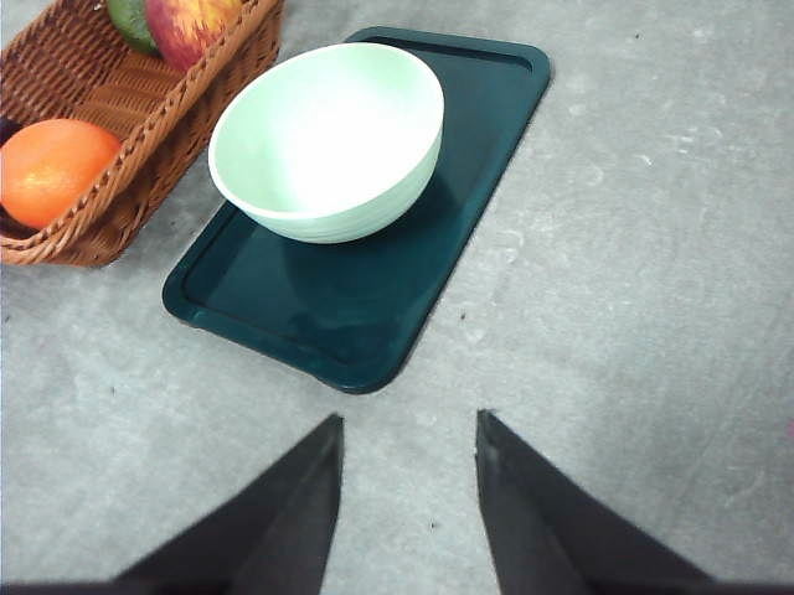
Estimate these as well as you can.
30 cm of clearance, enough for the bowl?
yes
Where along the depth axis is the tray, counting from the camera?
31.8 cm
